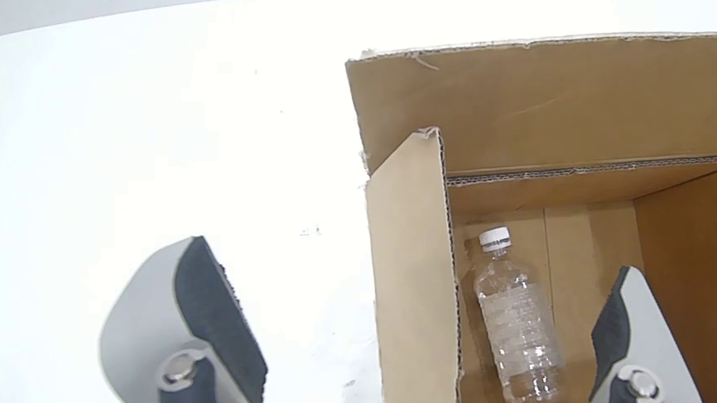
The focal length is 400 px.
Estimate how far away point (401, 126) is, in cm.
19.5
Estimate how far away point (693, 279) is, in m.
0.368
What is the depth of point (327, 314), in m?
0.427
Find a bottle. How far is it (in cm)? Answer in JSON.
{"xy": [516, 309], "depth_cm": 39.8}
